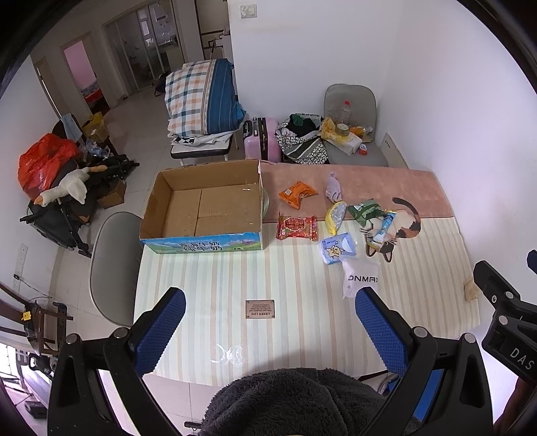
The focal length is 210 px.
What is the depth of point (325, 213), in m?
0.643
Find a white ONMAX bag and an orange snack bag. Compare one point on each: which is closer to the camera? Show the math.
White ONMAX bag: pixel (361, 278), depth ~ 48.4 cm
Orange snack bag: pixel (298, 194), depth ~ 63.5 cm
Depths: 48.4 < 63.5
Closer: white ONMAX bag
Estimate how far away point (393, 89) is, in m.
0.907
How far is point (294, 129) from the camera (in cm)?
129.0
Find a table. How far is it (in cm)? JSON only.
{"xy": [313, 330], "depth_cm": 47.9}
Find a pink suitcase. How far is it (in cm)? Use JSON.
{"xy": [260, 141], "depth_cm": 119.6}
